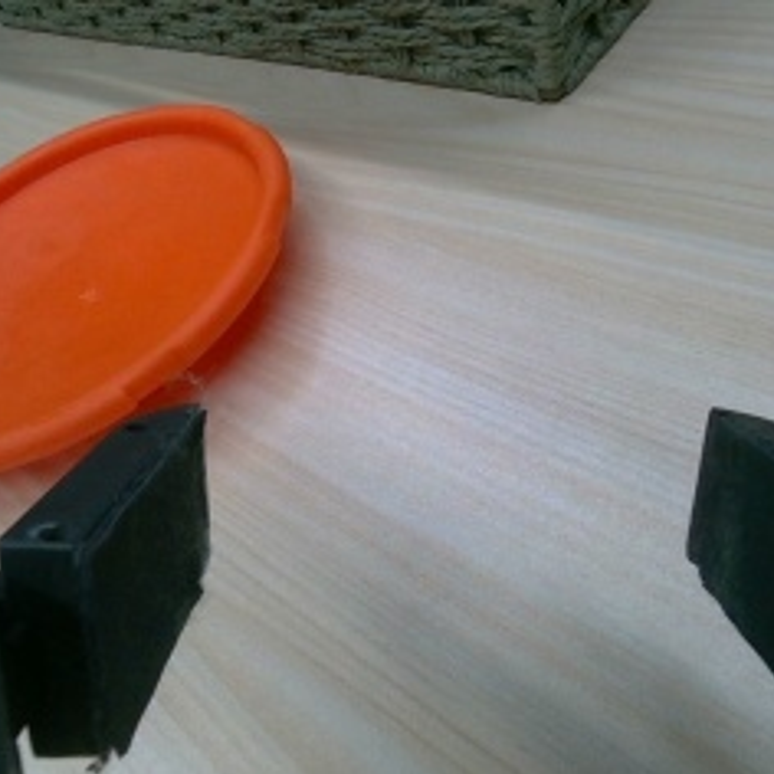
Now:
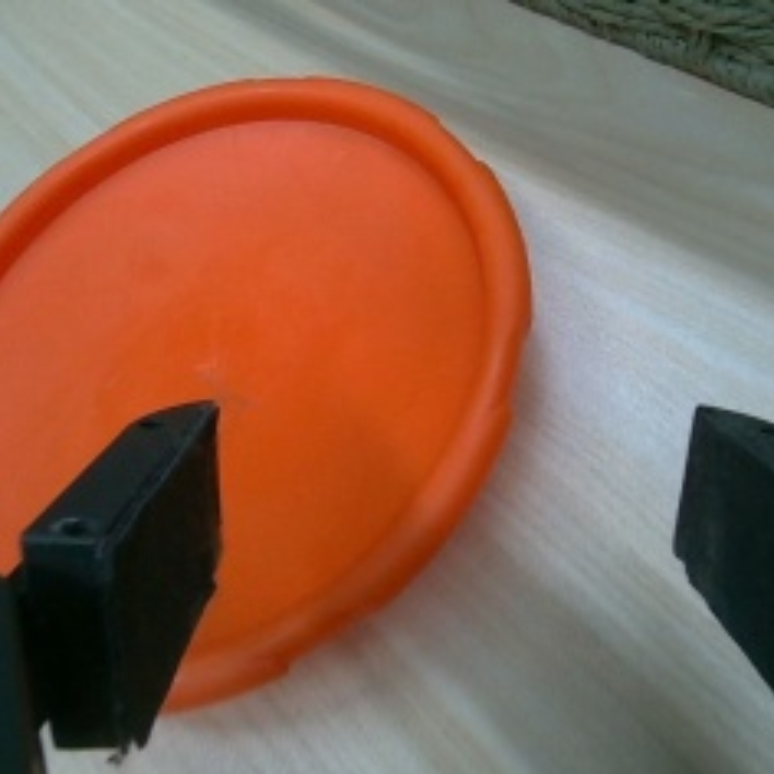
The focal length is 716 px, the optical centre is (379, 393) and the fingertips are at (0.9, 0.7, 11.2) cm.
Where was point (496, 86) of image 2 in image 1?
[285, 110]
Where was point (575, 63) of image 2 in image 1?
[337, 91]
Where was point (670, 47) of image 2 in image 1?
[390, 66]
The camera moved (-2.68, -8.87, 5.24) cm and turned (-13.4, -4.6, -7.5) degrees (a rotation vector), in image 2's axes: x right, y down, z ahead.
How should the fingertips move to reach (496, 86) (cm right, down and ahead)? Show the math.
Match in image 1: (285, 110)
Lens distortion: small
With the camera's turn undone = (285, 110) rotated by (13.4, 4.6, 7.5) degrees = (389, -113)
Disparity in y = -113 − 86 = -199 px
Pixels from centre = -113 − 393 = -506 px
Depth = (focal length × move down − pixels from centre × move ahead) ÷ disparity = (716 × (-8.87) − (-506) × 5.24) ÷ (-199) = (-6350.92 − (-2651.44)) ÷ (-199) = -3699.48 ÷ (-199) = 18.6 cm
Right of the camera = (x − centre x) × depth ÷ focal length = (496 − 379) × 18.6 ÷ 716 = 3.0 cm
Down from the camera = (y − centre y) × depth ÷ focal length = (86 − 393) × 18.6 ÷ 716 = -8.0 cm
Offset = (right, down, depth) − fingertips = (3.0, -8.0, 18.6) − (0.9, 0.7, 11.2) = (2.1, -8.7, 7.4) cm
Between the fingers? no
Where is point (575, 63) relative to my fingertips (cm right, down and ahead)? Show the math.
Match in image 1: (337, 91)
Lens distortion: small
With the camera's turn undone = (337, 91) rotated by (13.4, 4.6, 7.5) degrees = (450, -132)
Disparity in y = -132 − 63 = -195 px
Pixels from centre = -132 − 393 = -525 px
Depth = (focal length × move down − pixels from centre × move ahead) ÷ disparity = (716 × (-8.87) − (-525) × 5.24) ÷ (-195) = (-6350.92 − (-2751)) ÷ (-195) = -3599.92 ÷ (-195) = 18.5 cm
Right of the camera = (x − centre x) × depth ÷ focal length = (575 − 379) × 18.5 ÷ 716 = 5.1 cm
Down from the camera = (y − centre y) × depth ÷ focal length = (63 − 393) × 18.5 ÷ 716 = -8.5 cm
Offset = (right, down, depth) − fingertips = (5.1, -8.5, 18.5) − (0.9, 0.7, 11.2) = (4.2, -9.2, 7.3) cm
Between the fingers? no
